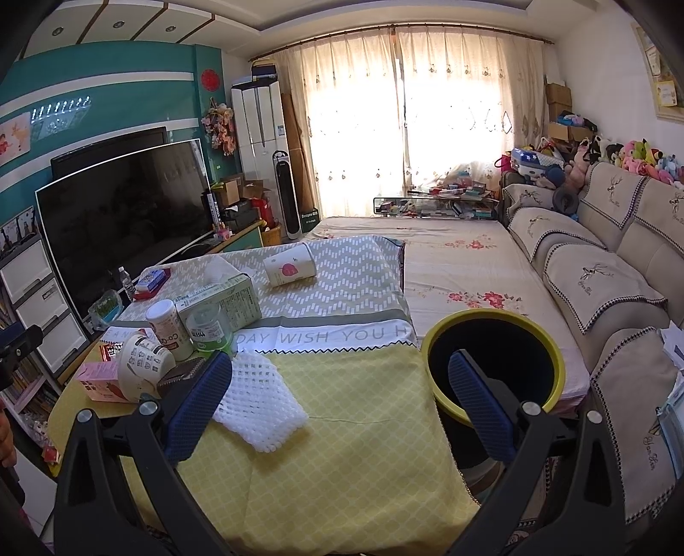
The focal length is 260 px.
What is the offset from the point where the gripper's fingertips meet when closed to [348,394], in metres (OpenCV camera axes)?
(0.009, 0.084, 0.131)

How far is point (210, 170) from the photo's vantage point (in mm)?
2178

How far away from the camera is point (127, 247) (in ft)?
4.361

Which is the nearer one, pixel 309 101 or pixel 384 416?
pixel 384 416

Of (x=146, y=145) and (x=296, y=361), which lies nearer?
(x=296, y=361)

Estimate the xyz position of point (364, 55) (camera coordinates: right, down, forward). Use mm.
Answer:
(258, -2370, 2013)

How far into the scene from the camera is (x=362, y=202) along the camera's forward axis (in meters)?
2.886

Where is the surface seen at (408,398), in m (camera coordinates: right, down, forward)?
(0.070, 0.121, 0.243)

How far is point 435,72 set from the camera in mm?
1907

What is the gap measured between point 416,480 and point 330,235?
215.4cm

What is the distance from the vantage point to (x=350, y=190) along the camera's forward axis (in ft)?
9.379

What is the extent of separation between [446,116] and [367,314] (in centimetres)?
267.4

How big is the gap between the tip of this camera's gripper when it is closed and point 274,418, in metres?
0.128

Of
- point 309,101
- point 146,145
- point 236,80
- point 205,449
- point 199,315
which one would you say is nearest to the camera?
point 205,449

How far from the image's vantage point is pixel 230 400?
0.785 feet

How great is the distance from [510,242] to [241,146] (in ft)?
8.629

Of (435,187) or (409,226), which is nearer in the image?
(409,226)

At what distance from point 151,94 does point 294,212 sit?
188.5 centimetres

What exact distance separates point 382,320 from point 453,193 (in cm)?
241.4

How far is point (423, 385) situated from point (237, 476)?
8.30 inches

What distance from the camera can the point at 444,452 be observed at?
18.9cm

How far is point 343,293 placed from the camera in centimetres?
43.0

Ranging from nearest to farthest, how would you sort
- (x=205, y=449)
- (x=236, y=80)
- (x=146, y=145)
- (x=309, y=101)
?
1. (x=205, y=449)
2. (x=146, y=145)
3. (x=236, y=80)
4. (x=309, y=101)

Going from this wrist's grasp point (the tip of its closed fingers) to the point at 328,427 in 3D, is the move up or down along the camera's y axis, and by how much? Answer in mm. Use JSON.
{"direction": "down", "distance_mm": 107}

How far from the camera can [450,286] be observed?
1327 millimetres

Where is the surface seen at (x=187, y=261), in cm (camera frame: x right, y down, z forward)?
(-38.6, -4.7, 58.9)

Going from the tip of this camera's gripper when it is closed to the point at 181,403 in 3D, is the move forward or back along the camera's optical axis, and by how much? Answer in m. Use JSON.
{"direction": "back", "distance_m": 0.061}
